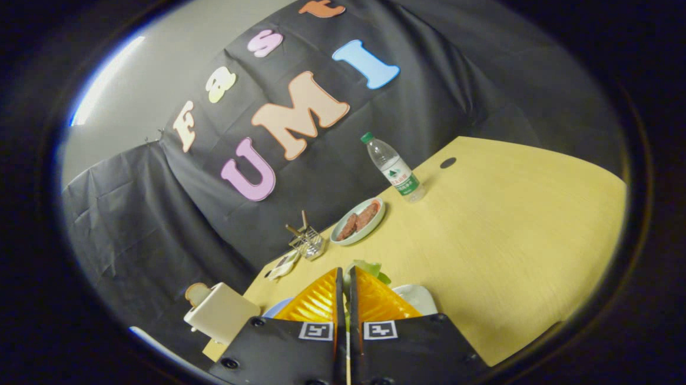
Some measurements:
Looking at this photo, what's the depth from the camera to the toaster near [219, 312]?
331 mm
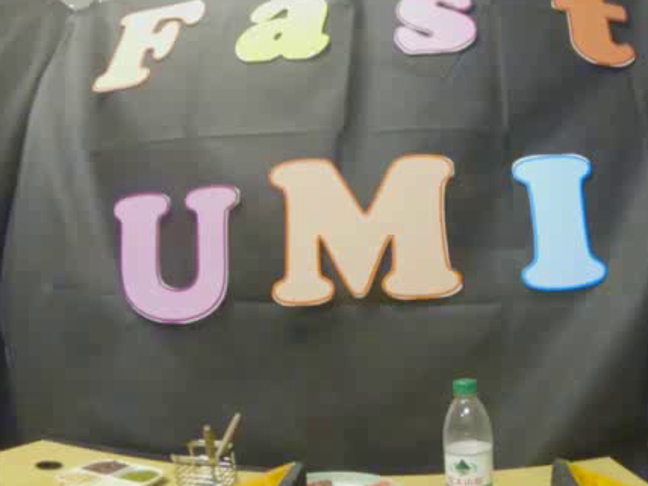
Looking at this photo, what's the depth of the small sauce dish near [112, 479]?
720 mm
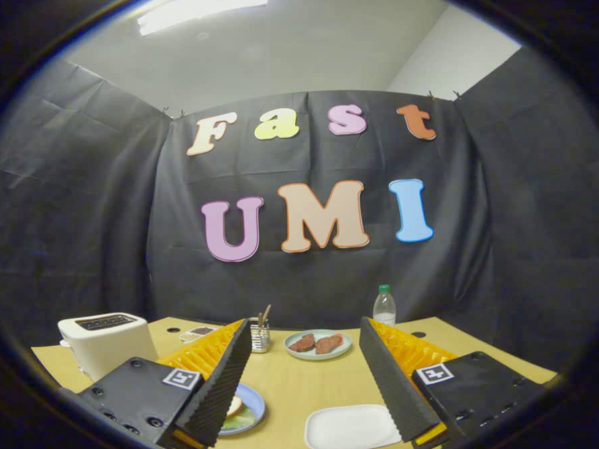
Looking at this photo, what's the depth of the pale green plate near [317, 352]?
504 mm
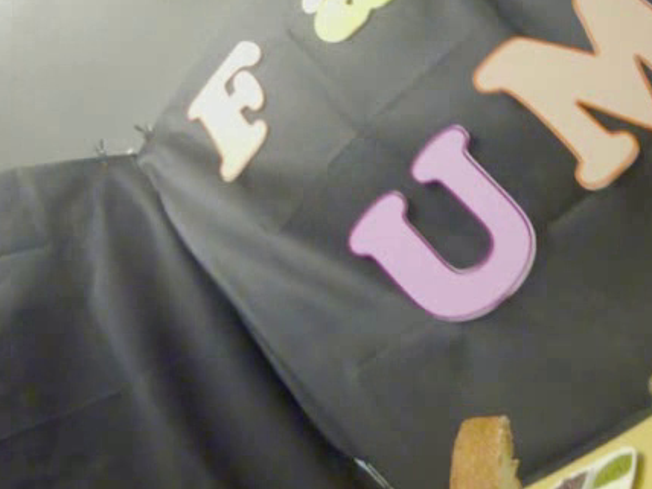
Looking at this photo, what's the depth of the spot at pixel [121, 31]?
1479 mm
